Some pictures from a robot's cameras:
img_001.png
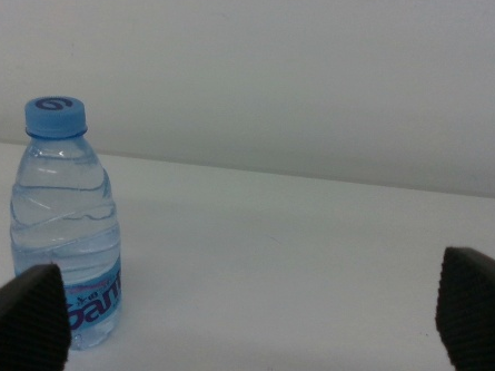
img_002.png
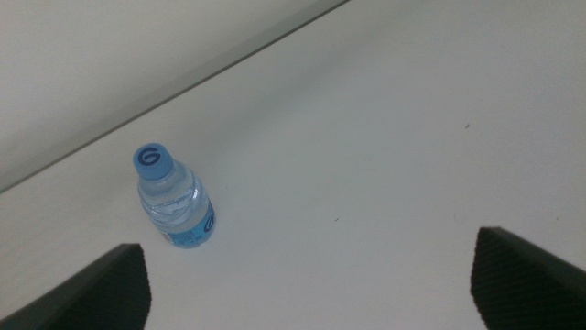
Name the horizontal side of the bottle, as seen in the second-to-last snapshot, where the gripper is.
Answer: right
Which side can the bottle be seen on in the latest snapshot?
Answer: left
